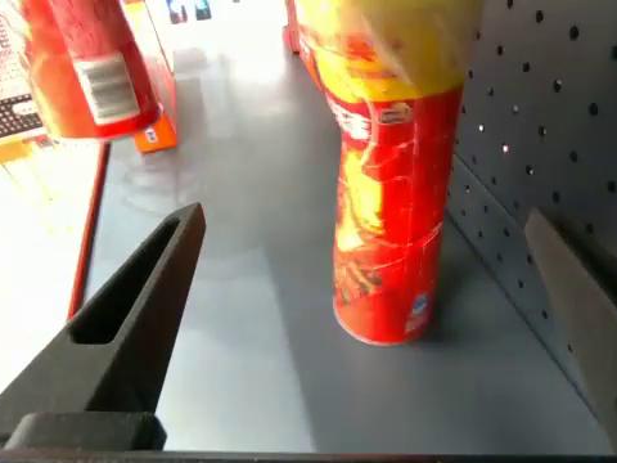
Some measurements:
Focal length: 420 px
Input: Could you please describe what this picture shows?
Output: A dark two-fingered gripper is open around a red and yellow cylindrical package standing on a grey shelf, with a perforated panel on the right and another red cylindrical item at the upper left.
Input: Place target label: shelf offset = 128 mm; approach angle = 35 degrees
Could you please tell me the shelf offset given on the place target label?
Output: 128 mm
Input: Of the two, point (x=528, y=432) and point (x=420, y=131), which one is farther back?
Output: point (x=528, y=432)
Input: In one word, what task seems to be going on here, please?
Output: Grasping
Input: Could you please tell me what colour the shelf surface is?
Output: Grey
